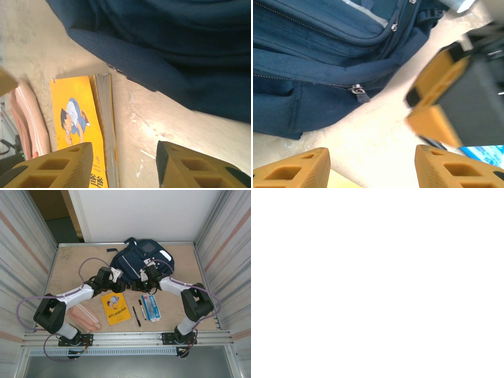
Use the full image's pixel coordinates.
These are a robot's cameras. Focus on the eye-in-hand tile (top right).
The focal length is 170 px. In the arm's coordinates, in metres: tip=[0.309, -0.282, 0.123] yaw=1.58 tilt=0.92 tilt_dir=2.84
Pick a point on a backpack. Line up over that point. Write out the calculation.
Backpack: pixel (296, 52)
Where the gripper would land: (336, 159)
Gap right in the picture ≈ -0.051 m
Gap up in the picture ≈ 0.077 m
Picture right, in the arm's axes = (cos(yaw), sin(yaw)) = (cos(1.58), sin(1.58)) = (-0.009, 1.000)
Picture up, in the arm's axes = (-sin(yaw), cos(yaw)) = (-1.000, -0.009)
Move = gap right * picture right + gap up * picture up = -0.051 * (-0.009, 1.000) + 0.077 * (-1.000, -0.009) = (-0.077, -0.052) m
Target = tip + move = (0.309, -0.282) + (-0.077, -0.052) = (0.232, -0.334) m
Distance to move = sqrt((-0.077)^2 + (-0.052)^2) = 0.093 m
Lined up before moving (within 0.02 m)? 0.093 >= 0.02, so no
